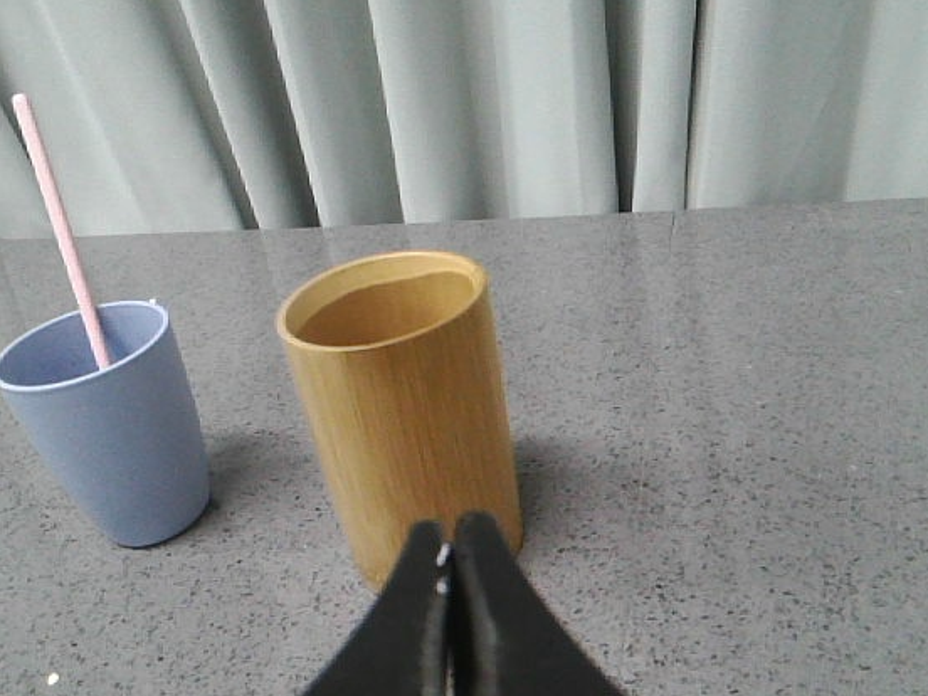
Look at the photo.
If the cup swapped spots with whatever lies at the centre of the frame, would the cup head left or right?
right
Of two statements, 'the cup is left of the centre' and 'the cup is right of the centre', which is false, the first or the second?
the second
